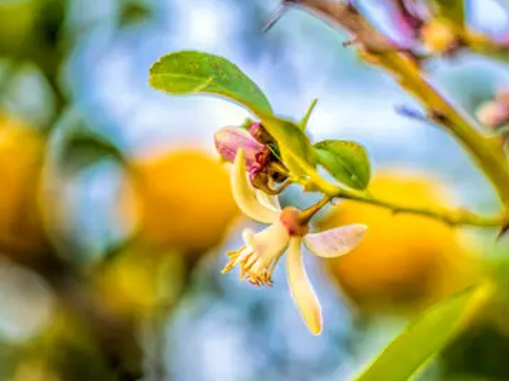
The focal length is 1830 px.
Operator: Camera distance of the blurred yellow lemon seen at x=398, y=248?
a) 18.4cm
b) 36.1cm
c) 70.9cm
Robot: c
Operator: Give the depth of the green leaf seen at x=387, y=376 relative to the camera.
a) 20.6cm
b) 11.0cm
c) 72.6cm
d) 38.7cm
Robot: d
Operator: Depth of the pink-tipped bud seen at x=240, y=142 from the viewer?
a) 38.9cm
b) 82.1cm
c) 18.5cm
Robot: a
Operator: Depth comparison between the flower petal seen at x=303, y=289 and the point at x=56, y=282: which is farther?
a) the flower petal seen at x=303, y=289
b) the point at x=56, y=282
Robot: b
